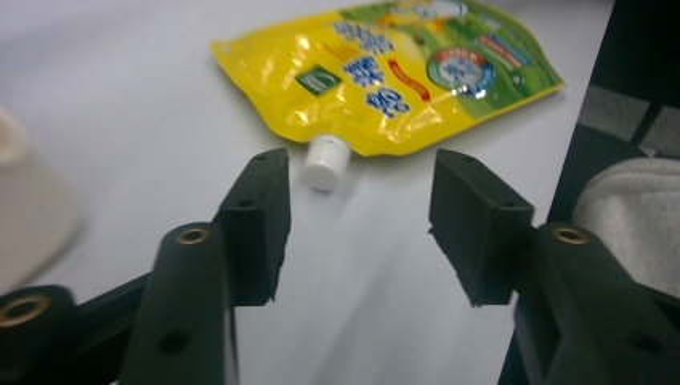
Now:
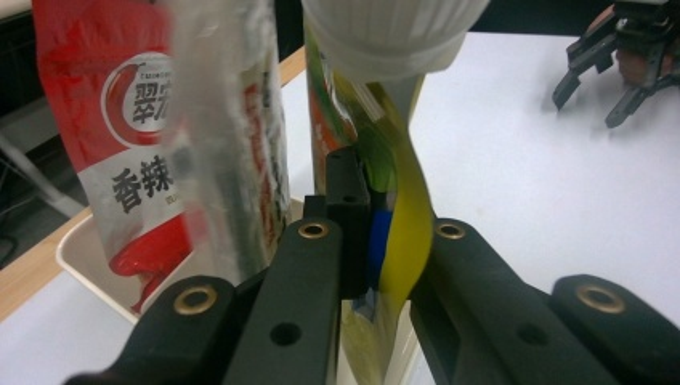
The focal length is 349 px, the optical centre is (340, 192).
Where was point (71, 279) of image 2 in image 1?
out of view
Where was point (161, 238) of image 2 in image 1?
out of view
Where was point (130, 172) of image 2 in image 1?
out of view
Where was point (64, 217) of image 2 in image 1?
out of view
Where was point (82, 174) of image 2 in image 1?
out of view
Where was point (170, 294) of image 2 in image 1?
on the gripper
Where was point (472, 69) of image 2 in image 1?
out of view
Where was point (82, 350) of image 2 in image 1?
out of view
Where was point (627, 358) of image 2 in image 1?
on the gripper
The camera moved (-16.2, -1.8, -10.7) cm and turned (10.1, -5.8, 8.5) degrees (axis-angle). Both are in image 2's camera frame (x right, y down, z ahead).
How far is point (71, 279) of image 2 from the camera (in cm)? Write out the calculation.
In image 1: out of view, so can't triangulate
Depth ≈ 32.9 cm
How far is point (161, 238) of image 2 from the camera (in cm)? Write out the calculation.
In image 1: out of view, so can't triangulate
Depth ≈ 24.5 cm
